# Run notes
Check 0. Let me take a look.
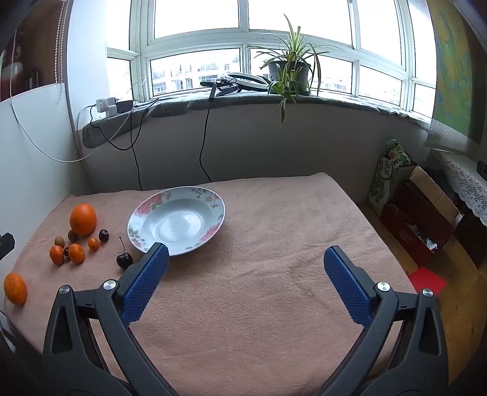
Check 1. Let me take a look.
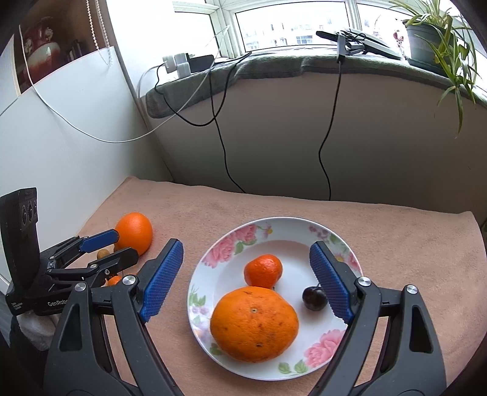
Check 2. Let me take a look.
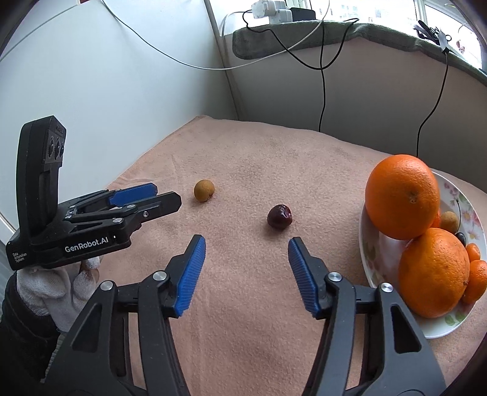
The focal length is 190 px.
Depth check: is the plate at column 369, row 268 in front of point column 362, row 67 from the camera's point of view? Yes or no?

yes

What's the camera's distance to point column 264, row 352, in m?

0.104 metres

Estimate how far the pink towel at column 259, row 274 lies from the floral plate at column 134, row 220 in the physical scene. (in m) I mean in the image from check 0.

0.238 metres

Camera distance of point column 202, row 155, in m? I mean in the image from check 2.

0.304 metres

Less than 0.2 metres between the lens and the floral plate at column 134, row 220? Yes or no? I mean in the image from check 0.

no

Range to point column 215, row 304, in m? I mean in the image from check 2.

0.141 metres

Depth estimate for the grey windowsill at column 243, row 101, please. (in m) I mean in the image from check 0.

0.488 metres

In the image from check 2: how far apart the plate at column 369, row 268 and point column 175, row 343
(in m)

0.171 metres

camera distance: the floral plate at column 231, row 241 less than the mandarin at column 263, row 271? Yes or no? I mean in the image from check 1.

no

